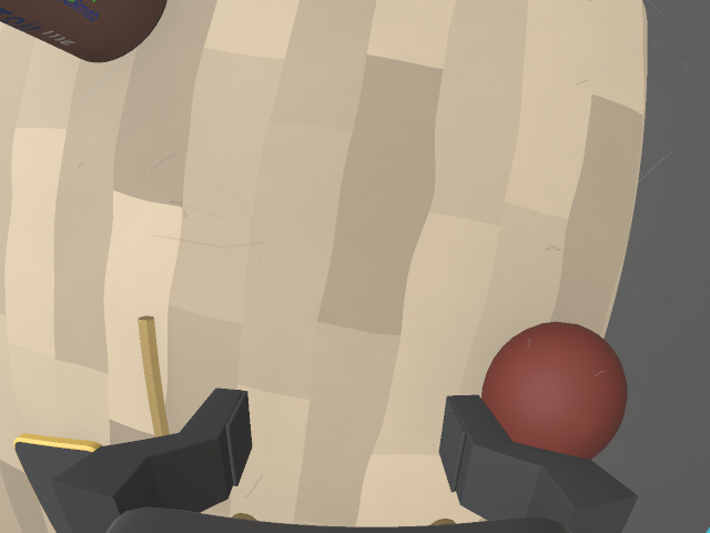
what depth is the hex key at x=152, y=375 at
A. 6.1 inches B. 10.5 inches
A.
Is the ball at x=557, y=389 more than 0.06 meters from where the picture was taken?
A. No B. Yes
B.
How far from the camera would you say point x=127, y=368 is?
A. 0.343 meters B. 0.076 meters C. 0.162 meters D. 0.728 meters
C.
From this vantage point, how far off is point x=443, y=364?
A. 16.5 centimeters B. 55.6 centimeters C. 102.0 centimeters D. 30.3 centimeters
A.
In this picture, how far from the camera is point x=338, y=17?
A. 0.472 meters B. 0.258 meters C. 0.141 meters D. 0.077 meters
C.
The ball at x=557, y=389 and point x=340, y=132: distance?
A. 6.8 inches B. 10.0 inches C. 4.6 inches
C.
